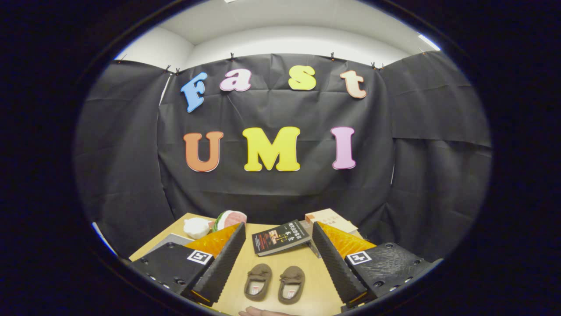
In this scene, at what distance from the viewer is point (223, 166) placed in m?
0.859

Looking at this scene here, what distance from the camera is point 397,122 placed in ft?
2.616

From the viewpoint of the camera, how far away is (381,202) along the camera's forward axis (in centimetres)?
85.7

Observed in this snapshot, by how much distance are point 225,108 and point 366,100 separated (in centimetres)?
104.4

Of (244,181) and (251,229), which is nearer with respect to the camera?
(251,229)

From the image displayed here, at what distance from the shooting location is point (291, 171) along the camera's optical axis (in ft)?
2.840

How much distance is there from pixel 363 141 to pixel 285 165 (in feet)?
1.889

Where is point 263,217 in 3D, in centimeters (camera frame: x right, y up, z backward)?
(-14.1, -43.7, -87.0)

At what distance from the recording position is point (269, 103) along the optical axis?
0.858 meters

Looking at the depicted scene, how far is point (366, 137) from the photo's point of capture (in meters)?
0.870

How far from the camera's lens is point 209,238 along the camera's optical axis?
0.302 feet

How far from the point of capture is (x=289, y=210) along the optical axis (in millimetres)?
869

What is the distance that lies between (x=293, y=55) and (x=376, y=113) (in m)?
0.869

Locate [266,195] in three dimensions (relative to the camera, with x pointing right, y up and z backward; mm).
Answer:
(-113, -255, -862)

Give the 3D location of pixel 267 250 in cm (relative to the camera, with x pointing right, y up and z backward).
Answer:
(-7.4, -43.3, -47.2)

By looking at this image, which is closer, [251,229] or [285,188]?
[251,229]

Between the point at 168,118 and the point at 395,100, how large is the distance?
73.05 inches

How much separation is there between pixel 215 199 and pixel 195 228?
34.7cm

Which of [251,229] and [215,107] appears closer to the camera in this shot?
[251,229]

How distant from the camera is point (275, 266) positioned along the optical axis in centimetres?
42.2

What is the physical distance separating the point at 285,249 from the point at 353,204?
2.052ft
